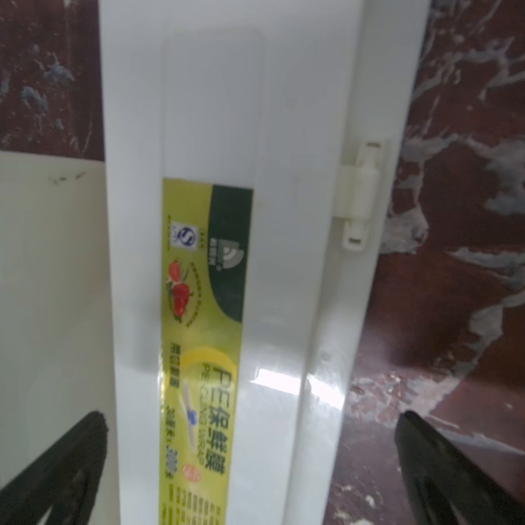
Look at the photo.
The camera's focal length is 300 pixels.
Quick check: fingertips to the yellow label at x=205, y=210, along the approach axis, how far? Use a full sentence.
The yellow label at x=205, y=210 lies ahead of the gripper tips, along the gripper axis, by 0.023 meters.
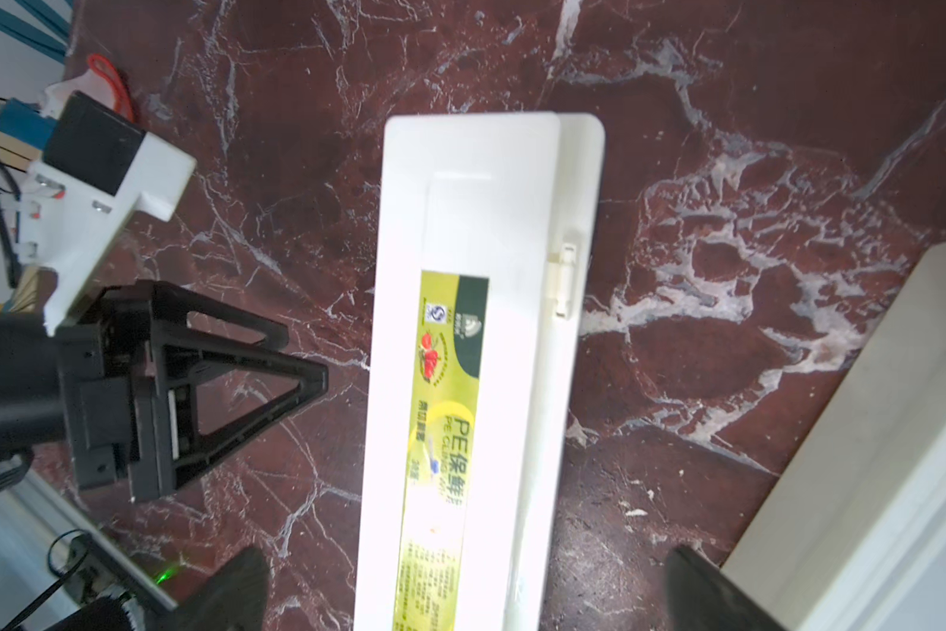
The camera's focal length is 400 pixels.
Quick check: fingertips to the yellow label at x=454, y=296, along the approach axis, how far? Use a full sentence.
The yellow label at x=454, y=296 lies ahead of the gripper tips, along the gripper axis, by 0.103 meters.
